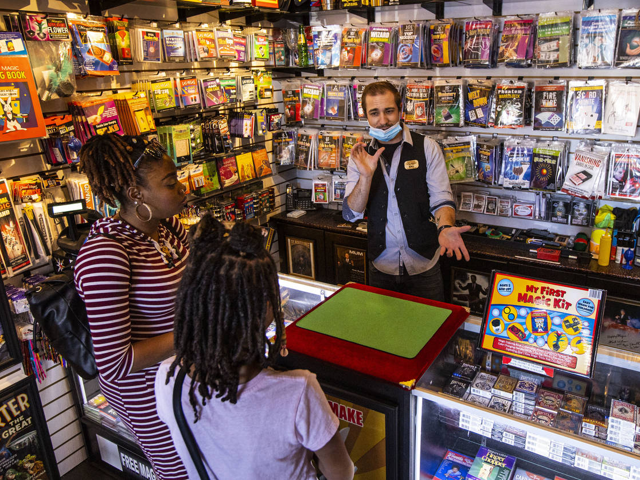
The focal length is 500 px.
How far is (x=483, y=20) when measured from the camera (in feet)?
11.7

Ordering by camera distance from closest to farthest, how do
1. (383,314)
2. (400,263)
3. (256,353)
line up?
(256,353)
(383,314)
(400,263)

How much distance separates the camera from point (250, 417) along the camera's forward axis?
105cm

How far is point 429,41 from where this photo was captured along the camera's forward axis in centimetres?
380

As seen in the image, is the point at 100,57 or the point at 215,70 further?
the point at 215,70

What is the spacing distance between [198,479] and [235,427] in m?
0.21

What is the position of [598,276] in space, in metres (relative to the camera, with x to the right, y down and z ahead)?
(1.85, 0.24, 3.32)

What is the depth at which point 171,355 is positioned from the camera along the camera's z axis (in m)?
1.65

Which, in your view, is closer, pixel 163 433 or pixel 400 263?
pixel 163 433

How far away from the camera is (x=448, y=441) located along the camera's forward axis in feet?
5.92

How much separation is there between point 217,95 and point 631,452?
3.43 m

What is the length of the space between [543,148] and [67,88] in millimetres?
3066

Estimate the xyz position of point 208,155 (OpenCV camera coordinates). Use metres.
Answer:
(-0.88, -0.67, 3.95)

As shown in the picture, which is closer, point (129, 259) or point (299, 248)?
point (129, 259)

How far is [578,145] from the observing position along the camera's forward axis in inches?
139

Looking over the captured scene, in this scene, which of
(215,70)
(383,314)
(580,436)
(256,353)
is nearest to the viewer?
(256,353)

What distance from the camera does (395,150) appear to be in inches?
112

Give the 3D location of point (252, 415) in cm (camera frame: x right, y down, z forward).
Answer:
(-14, 37, 105)

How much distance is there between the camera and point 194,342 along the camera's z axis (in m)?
1.09

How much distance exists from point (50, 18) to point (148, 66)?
0.86m

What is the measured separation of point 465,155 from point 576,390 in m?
2.50

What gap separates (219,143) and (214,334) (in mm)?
3119

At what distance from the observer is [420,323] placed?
1.89 metres
